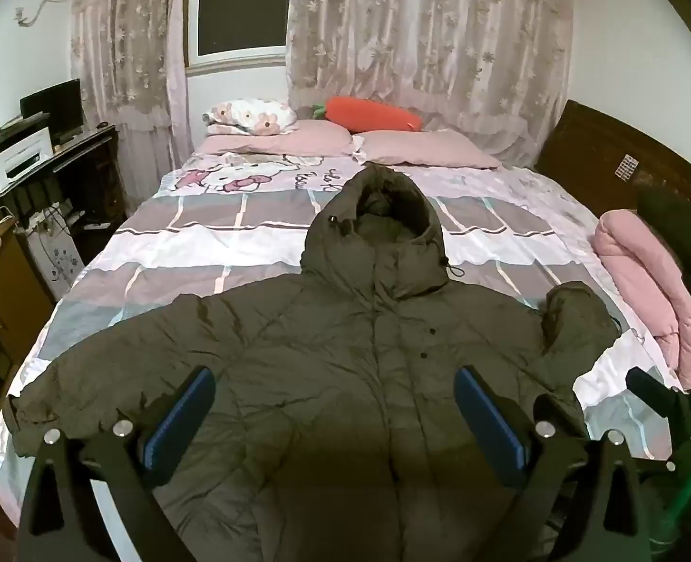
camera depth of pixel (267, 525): 201 mm
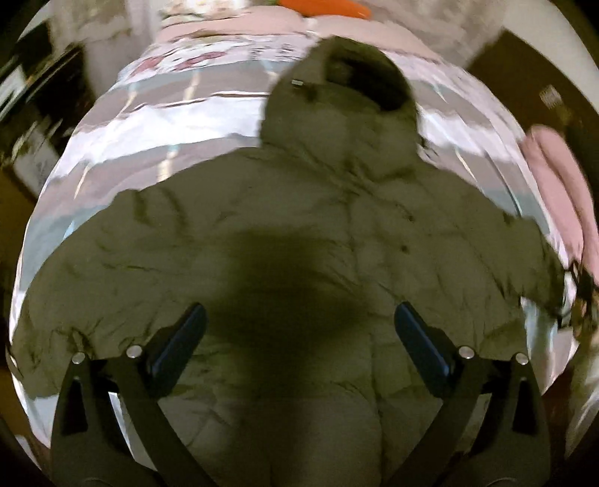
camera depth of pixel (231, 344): 218 mm
